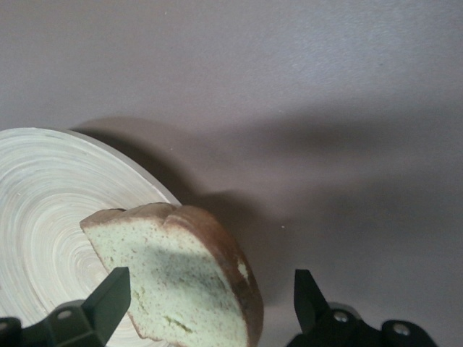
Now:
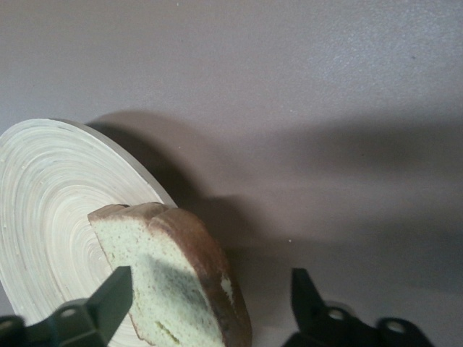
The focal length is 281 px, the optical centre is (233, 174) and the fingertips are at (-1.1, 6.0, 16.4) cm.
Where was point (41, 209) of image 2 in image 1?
[18, 222]
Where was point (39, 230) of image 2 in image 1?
[15, 245]
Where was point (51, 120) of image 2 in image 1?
[38, 128]
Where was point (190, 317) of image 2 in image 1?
[207, 304]
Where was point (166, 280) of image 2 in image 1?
[180, 273]
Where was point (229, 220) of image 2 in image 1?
[224, 214]
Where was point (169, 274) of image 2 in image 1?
[185, 266]
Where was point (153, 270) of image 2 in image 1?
[165, 265]
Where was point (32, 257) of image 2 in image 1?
[8, 274]
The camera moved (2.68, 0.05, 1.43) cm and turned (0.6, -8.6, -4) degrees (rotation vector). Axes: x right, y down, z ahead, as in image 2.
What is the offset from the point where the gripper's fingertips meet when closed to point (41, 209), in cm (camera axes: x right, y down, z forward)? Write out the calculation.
In image 1: (18, 222)
Lens distortion: small
Corrected for the turn = (18, 222) rotated by (-0.6, 8.6, 4) degrees = (76, 208)
Disparity in x = 76 - 41 = 35 px
Pixels from centre = 76 - 233 = -157 px
Depth = (focal length * move right - pixels from centre * move ahead) / disparity = (281 * 2.68 - (-157) * 1.43) / 35 = (753.08 - (-224.51)) / 35 = 977.59 / 35 = 27.9 cm
Right of the camera: about -19.3 cm
Down from the camera: about 3.5 cm
From the fingertips = (right, down, depth) - fingertips = (-19.3, 3.5, 27.9) - (-1.1, 6.0, 16.4) = (-18.2, -2.5, 11.5) cm
Between the fingers? no
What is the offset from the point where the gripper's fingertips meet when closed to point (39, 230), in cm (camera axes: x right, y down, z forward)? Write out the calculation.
In image 1: (15, 245)
Lens distortion: small
Corrected for the turn = (15, 245) rotated by (-0.6, 8.6, 4) degrees = (72, 229)
Disparity in x = 72 - 39 = 33 px
Pixels from centre = 72 - 233 = -161 px
Depth = (focal length * move right - pixels from centre * move ahead) / disparity = (281 * 2.68 - (-161) * 1.43) / 33 = (753.08 - (-230.23)) / 33 = 983.31 / 33 = 29.8 cm
Right of the camera: about -20.8 cm
Down from the camera: about 6.1 cm
From the fingertips = (right, down, depth) - fingertips = (-20.8, 6.1, 29.8) - (-1.1, 6.0, 16.4) = (-19.7, 0.1, 13.4) cm
Between the fingers? no
